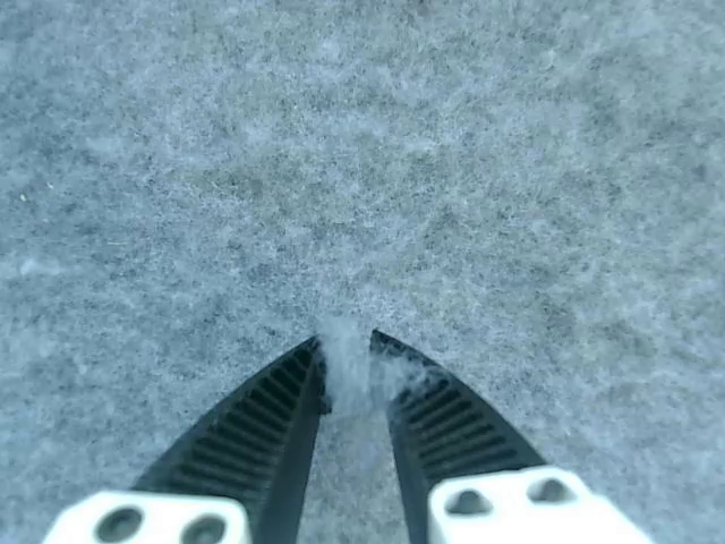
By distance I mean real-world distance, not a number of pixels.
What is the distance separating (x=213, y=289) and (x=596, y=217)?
0.10 metres

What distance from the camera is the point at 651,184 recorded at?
135mm

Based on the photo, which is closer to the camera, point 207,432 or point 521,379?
point 207,432

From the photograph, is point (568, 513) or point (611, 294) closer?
point (568, 513)

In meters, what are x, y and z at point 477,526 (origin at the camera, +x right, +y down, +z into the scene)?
(0.015, 0.034, 0.069)

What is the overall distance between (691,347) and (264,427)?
0.11 metres

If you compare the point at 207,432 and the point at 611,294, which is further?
the point at 611,294

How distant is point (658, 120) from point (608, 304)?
51 millimetres

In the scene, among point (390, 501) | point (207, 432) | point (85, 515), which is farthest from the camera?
point (390, 501)

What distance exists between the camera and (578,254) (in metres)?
0.13

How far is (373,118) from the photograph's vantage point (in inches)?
5.56

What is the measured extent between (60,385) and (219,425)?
7.2cm

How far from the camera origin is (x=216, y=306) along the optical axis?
0.14 metres

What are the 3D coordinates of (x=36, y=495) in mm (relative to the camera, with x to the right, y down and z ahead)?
(-87, 60, 136)

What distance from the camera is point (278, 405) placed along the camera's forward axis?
0.337 ft

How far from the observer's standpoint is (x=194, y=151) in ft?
0.47

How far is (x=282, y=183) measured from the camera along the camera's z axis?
14.1cm

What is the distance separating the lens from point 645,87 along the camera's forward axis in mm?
137

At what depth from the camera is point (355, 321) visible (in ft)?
0.45

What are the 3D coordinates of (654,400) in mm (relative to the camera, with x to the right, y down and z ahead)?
(73, 33, 129)

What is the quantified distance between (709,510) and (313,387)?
0.10 meters

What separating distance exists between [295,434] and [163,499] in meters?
0.03

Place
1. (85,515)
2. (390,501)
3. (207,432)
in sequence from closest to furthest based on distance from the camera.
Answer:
(85,515), (207,432), (390,501)
